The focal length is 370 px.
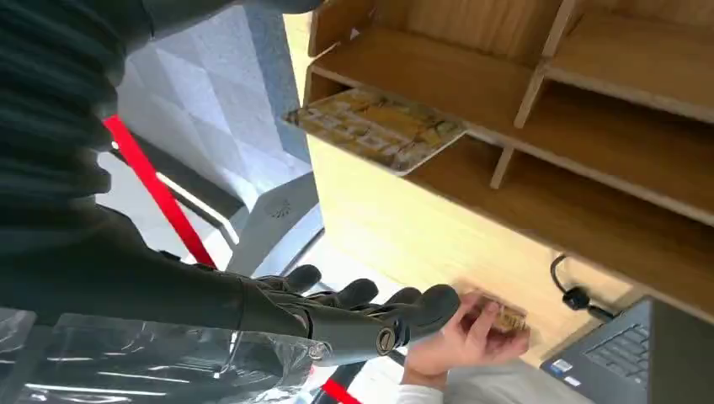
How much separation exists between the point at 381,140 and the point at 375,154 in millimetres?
11

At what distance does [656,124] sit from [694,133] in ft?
0.04

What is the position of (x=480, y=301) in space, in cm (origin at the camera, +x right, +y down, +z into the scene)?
(15.5, 12.3, 46.0)

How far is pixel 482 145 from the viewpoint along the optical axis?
0.17m

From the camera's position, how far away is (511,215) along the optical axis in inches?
5.72

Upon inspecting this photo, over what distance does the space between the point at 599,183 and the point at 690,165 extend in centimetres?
3.4

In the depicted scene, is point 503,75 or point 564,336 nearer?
point 503,75

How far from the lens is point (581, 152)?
128 mm

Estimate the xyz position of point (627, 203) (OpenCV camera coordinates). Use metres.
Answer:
(0.110, -0.001, 0.148)

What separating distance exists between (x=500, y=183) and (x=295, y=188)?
1290 mm

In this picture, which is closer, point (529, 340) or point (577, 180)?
point (577, 180)

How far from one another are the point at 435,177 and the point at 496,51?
0.07 metres

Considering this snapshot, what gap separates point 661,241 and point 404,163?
10.5 centimetres

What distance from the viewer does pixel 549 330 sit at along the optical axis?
43.5 centimetres

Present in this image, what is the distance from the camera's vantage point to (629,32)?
0.436ft

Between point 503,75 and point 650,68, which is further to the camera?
point 503,75

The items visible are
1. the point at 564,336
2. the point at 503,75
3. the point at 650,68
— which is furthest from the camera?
the point at 564,336

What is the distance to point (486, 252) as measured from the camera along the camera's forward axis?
0.40 meters

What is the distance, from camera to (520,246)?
35.4cm

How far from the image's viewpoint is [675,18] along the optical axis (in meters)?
0.14

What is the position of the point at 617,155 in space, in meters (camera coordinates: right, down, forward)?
(0.091, -0.017, 0.127)

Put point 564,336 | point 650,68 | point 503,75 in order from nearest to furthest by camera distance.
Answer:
point 650,68, point 503,75, point 564,336

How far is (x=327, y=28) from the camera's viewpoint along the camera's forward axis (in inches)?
6.80
